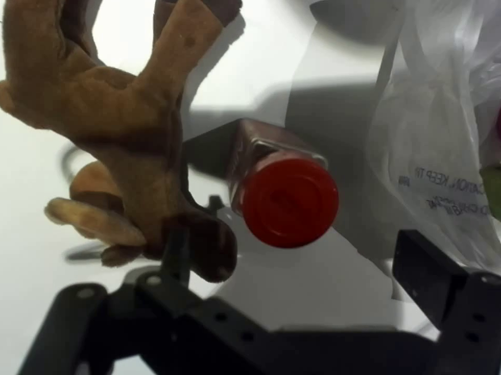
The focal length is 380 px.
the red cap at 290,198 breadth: 1.7 inches
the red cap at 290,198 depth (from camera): 6.6 inches
